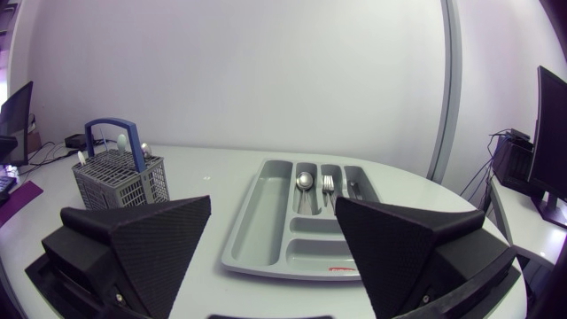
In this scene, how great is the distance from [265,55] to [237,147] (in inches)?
15.04

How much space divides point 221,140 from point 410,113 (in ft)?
2.69

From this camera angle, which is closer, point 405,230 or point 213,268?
point 405,230

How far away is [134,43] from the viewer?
0.69 meters

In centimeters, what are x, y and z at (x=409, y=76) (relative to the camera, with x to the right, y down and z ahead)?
(56.3, -30.5, 66.9)

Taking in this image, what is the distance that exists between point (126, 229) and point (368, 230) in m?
0.08

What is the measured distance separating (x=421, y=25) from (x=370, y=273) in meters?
0.99

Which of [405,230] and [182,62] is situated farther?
[182,62]

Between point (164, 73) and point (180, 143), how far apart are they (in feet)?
1.06

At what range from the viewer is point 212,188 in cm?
50.9

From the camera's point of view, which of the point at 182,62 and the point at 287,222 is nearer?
the point at 287,222

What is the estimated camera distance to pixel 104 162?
0.33 meters

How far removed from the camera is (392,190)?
1.659ft

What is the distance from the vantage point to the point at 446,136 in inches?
19.98

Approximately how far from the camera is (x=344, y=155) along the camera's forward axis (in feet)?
2.62

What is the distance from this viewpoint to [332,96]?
2.384ft

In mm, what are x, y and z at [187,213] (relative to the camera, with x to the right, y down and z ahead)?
(-36, 26, 74)

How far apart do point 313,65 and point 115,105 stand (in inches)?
38.60

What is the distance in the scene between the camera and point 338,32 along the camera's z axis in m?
0.64

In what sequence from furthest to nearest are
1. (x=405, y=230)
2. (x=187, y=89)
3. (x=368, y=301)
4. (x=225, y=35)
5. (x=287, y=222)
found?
(x=187, y=89) → (x=225, y=35) → (x=287, y=222) → (x=368, y=301) → (x=405, y=230)

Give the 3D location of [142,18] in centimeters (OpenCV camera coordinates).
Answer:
(-62.7, -61.7, 64.0)

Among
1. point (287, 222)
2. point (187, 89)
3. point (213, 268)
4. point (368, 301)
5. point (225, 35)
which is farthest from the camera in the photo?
point (187, 89)

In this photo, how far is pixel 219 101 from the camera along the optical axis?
761 millimetres
